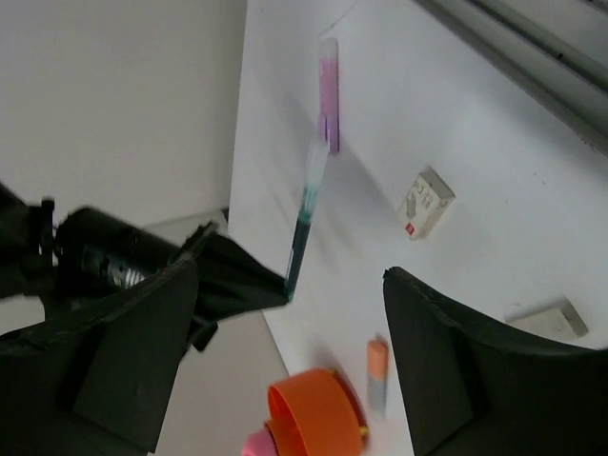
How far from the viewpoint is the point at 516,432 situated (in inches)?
2.37

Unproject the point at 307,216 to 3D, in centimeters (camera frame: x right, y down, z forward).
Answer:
(0.2, -0.7, 23.6)

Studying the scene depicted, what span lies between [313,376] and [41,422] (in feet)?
1.69

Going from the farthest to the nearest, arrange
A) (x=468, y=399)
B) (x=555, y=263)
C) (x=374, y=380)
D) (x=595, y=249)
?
(x=374, y=380)
(x=555, y=263)
(x=595, y=249)
(x=468, y=399)

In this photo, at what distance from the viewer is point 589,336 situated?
22.2cm

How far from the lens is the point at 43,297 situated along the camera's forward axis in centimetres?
30.8

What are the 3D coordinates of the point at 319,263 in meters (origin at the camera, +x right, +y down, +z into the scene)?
(0.022, 0.050, 0.531)

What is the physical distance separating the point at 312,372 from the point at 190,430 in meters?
0.30

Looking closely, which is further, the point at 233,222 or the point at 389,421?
the point at 233,222

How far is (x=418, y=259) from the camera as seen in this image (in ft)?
1.13

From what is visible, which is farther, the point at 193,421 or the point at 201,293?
the point at 193,421

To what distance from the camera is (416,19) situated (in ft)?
0.94

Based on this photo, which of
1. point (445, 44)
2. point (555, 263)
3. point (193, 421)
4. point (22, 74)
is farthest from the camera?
point (193, 421)

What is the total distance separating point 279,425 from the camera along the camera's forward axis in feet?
1.68

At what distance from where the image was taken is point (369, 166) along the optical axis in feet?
1.25

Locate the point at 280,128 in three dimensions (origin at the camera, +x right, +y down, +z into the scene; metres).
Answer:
(-0.034, -0.147, 0.551)

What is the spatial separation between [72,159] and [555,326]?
2.562 ft

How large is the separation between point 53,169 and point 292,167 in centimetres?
48.0

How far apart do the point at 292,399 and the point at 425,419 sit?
17.46 inches

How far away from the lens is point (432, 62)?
11.16 inches

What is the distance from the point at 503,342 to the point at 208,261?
0.801 ft

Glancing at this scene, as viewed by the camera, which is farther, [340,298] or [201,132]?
[201,132]

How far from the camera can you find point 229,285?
286mm
